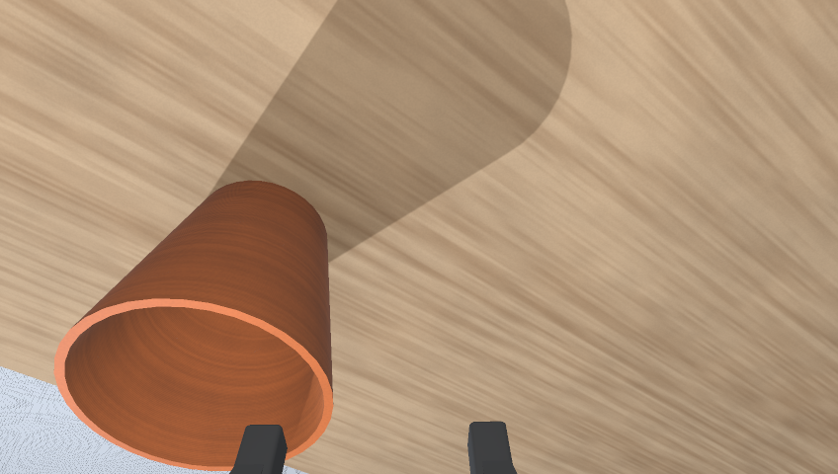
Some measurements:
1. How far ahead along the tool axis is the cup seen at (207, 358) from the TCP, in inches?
About 2.7 inches
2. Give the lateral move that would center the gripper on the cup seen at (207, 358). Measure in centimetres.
Left by 7.9 centimetres
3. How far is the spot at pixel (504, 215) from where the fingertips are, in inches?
About 5.2 inches
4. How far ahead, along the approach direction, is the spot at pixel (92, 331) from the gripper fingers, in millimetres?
About 39 millimetres
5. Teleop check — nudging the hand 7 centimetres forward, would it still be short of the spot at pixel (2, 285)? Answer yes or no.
Yes
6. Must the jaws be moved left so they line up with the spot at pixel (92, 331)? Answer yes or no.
Yes
